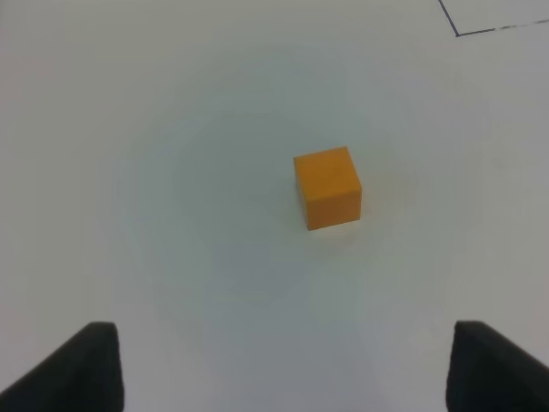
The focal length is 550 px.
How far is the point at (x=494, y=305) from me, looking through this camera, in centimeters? 36 cm or so.
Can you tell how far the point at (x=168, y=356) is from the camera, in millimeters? 355 mm, roughly.
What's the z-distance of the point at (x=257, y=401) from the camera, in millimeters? The depth is 334 mm.
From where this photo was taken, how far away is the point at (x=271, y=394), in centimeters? I'd estimate 34 cm.
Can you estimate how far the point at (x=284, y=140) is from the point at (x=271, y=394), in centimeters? About 20 cm apart.
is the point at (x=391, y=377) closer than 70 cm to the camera Yep
